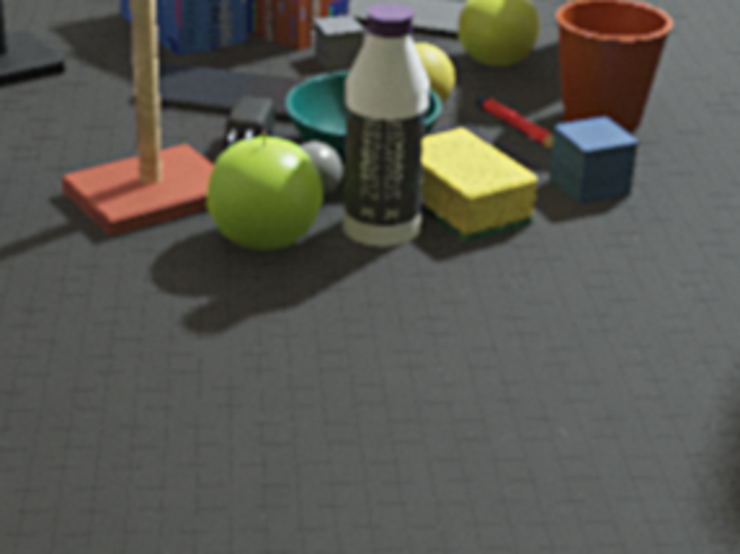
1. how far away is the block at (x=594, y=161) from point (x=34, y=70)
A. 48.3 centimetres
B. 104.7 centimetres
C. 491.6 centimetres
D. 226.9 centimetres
A
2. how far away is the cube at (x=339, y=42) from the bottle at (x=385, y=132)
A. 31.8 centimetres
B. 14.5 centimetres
A
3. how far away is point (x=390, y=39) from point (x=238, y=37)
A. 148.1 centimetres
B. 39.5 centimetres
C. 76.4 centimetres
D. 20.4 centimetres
B
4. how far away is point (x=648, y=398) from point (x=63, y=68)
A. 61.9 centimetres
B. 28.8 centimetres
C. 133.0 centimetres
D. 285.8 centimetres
A
